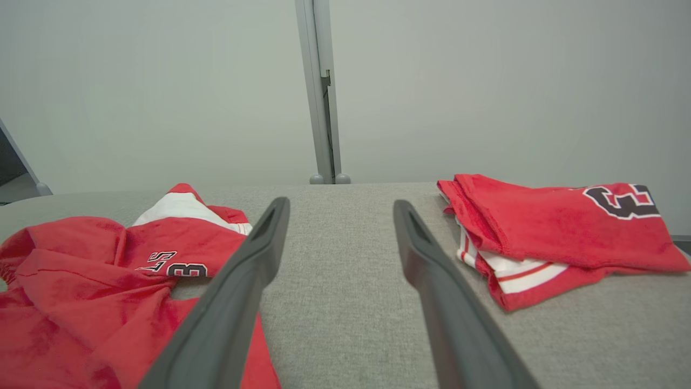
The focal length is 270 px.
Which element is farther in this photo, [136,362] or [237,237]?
[237,237]

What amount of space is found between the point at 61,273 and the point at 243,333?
26.1cm

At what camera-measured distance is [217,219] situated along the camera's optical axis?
0.926 ft

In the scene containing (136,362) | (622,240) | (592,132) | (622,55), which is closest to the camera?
(136,362)

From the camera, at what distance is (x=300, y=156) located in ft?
2.313

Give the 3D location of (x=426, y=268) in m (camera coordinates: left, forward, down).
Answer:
(-0.024, 0.076, 0.023)

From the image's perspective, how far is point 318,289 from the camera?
0.227 metres

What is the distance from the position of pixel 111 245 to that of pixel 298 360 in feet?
0.691

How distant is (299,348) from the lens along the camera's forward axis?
0.183 m

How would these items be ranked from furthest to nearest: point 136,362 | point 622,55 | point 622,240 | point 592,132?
1. point 592,132
2. point 622,55
3. point 622,240
4. point 136,362

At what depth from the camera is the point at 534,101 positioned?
0.587 m

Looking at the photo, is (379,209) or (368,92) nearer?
(379,209)

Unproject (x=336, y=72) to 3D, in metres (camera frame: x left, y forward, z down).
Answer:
(0.016, 0.599, -0.268)

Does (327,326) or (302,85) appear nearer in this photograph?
(327,326)

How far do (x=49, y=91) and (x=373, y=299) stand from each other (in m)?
1.019

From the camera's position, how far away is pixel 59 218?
1.251ft

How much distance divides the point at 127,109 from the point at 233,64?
0.337 m

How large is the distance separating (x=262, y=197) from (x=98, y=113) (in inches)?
26.22

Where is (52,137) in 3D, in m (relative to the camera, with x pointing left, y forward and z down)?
(0.871, 0.751, -0.157)

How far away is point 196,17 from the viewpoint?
567mm

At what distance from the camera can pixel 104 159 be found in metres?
0.769

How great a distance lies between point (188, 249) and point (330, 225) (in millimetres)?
145

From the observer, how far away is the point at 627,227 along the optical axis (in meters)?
0.244
